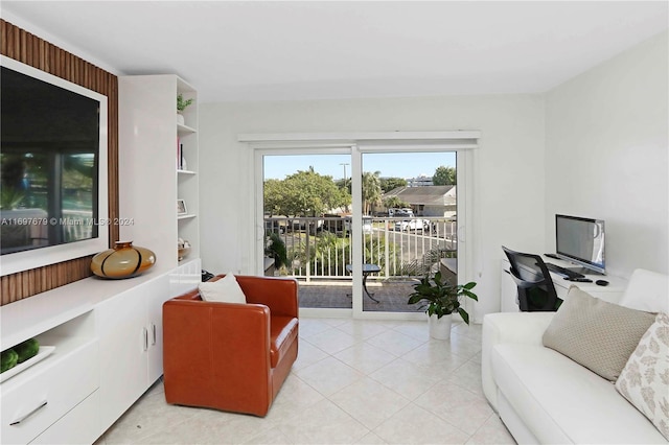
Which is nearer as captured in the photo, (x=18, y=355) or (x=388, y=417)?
(x=18, y=355)

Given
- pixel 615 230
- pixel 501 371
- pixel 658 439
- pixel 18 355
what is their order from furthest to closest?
pixel 615 230 → pixel 501 371 → pixel 18 355 → pixel 658 439

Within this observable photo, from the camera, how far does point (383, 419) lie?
2.02 meters

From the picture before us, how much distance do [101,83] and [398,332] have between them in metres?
3.19

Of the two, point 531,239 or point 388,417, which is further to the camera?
point 531,239

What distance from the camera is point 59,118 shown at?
201cm

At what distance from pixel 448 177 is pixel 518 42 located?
1.54 meters

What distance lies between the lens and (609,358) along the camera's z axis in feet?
5.19

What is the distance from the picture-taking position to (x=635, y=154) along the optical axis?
2.39 metres

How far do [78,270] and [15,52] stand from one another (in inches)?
51.2

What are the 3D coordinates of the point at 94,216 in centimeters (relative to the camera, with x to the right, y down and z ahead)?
(-161, -4, 233)

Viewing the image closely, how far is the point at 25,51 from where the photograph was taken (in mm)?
1926

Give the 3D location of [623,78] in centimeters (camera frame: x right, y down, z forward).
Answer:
(206, -102, 247)

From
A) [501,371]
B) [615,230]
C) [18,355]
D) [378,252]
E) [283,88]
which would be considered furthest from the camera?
[378,252]

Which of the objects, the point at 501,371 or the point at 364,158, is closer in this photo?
the point at 501,371

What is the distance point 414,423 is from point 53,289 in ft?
7.40

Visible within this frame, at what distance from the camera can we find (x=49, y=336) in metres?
1.76

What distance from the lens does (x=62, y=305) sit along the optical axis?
5.73 ft

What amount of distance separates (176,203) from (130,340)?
103 centimetres

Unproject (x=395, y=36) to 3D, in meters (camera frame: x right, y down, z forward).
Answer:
(0.39, -1.18, 2.19)

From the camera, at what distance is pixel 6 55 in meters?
1.82

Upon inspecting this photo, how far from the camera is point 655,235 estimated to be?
224 centimetres

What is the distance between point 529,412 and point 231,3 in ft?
8.02
